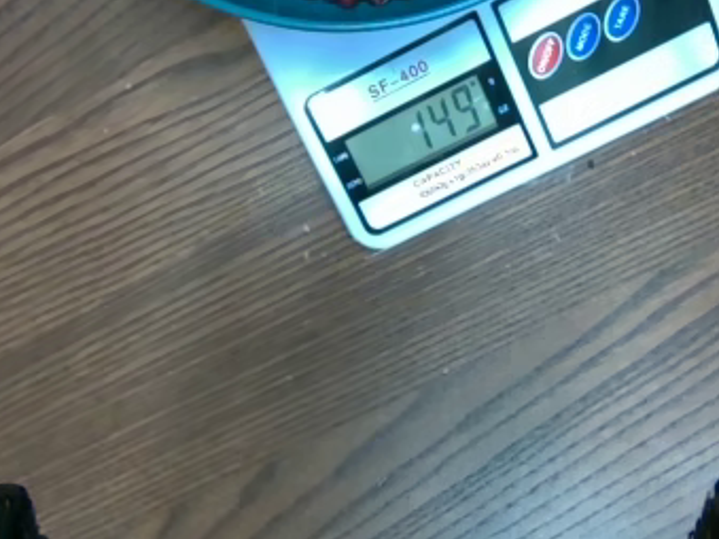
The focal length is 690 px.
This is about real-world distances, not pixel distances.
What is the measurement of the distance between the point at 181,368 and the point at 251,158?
0.09 metres

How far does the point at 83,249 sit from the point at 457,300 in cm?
15.3

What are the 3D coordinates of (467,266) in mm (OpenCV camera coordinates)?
(43, -1, 275)

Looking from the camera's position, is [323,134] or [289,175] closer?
[323,134]

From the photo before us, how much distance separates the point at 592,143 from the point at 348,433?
0.15 m

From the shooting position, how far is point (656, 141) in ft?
0.86

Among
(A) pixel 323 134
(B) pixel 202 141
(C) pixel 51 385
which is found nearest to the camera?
(A) pixel 323 134

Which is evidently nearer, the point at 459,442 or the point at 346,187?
the point at 346,187

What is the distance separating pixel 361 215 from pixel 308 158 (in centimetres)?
3.4

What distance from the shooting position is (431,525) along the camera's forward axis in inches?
11.55

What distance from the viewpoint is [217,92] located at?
0.27m

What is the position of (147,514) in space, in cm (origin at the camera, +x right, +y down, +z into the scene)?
(-9.2, 10.7, 30.0)

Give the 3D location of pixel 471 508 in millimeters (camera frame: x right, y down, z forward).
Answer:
(48, 102, 291)

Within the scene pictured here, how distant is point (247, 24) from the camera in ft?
0.81

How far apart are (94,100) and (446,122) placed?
0.14 metres

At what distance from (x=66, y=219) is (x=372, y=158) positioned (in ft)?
0.42

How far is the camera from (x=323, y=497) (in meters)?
0.29

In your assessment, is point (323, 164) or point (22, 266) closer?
point (323, 164)

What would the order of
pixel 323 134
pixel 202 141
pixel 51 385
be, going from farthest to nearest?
pixel 51 385
pixel 202 141
pixel 323 134

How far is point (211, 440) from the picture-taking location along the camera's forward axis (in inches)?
11.54

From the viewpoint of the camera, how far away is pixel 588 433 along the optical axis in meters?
0.28

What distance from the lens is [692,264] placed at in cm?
26.9

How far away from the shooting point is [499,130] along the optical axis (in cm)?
24.9
